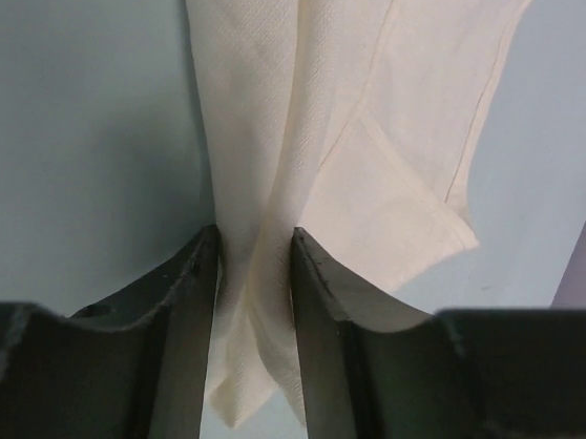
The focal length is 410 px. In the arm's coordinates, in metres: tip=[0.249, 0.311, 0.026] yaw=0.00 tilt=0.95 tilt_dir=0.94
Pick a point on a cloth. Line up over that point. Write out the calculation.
Cloth: pixel (349, 50)
Going straight down, the gripper lands at: (251, 236)
Gap right in the picture ≈ 0.059 m
Gap up in the picture ≈ 0.071 m
Picture right, in the arm's axes = (cos(yaw), sin(yaw)) = (cos(0.00), sin(0.00)) = (1.000, 0.000)
Picture up, in the arm's axes = (-sin(yaw), cos(yaw)) = (0.000, 1.000)
Move = gap right × picture right + gap up × picture up = 0.059 × (1.000, 0.000) + 0.071 × (0.000, 1.000) = (0.059, 0.071) m
Target = tip + move = (0.249, 0.311) + (0.059, 0.071) = (0.308, 0.382) m
Length of the move = √(0.059² + 0.071²) = 0.092 m
Lined up before the move (within 0.02 m)? 0.092 ≥ 0.02, so no
